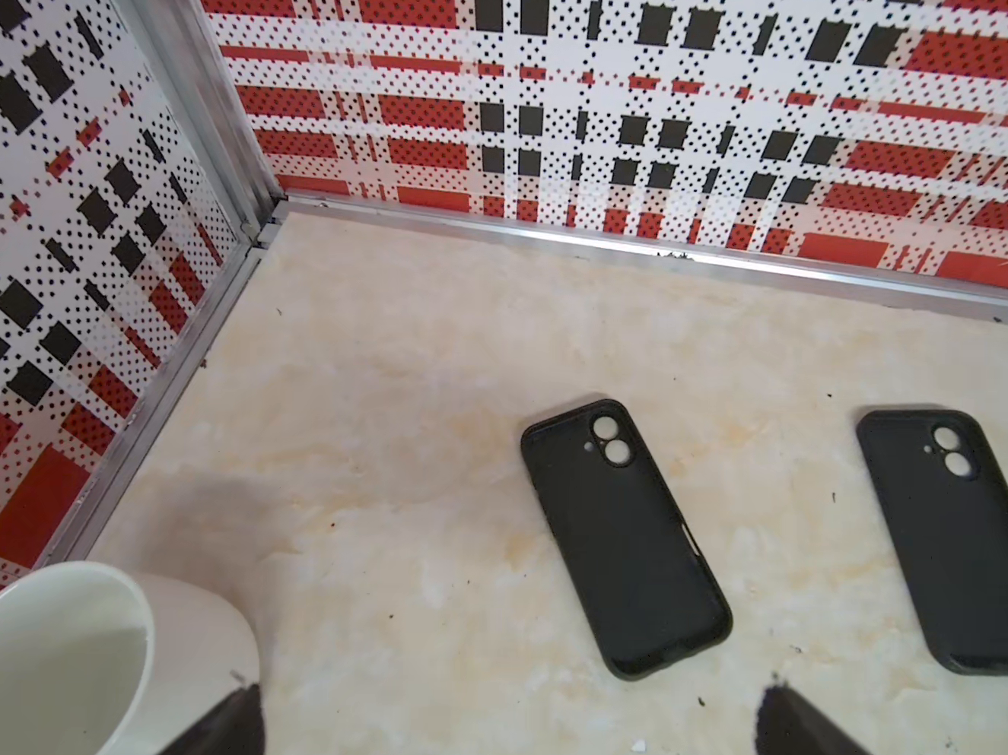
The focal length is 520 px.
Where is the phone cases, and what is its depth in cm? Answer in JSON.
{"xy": [624, 544], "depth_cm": 30.3}
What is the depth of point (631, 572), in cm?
29.5
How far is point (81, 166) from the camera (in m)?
0.331
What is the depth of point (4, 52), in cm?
28.2
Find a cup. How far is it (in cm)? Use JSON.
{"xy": [31, 687], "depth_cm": 21.8}
